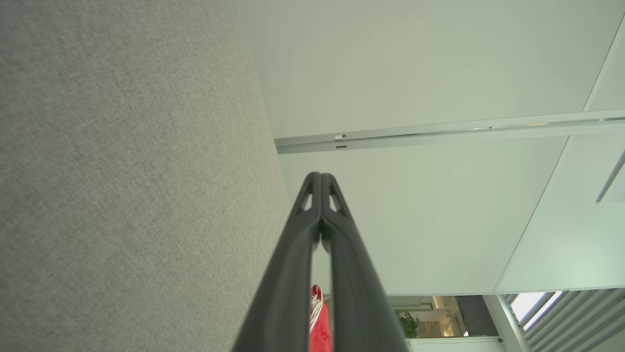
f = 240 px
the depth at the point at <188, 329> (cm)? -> The depth is 18.9 centimetres.
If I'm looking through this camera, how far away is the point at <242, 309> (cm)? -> Approximately 27.2 centimetres.
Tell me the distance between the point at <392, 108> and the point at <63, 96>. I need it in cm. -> Around 72.4 centimetres.
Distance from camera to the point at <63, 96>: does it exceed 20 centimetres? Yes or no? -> No.
